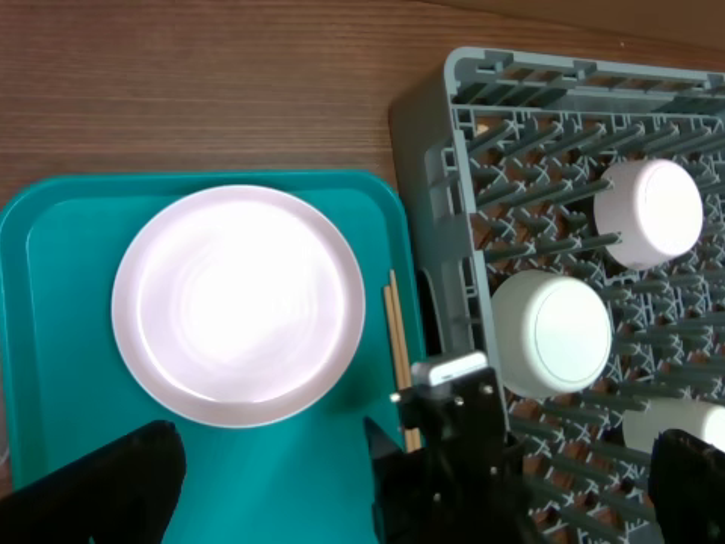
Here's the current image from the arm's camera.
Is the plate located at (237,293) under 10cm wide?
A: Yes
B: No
B: No
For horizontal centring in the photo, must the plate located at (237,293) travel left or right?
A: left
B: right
B: right
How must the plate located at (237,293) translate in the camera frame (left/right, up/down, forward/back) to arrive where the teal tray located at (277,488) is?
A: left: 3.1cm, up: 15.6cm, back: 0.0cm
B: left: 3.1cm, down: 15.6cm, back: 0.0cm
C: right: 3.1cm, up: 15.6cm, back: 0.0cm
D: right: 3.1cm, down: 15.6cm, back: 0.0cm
D: right: 3.1cm, down: 15.6cm, back: 0.0cm
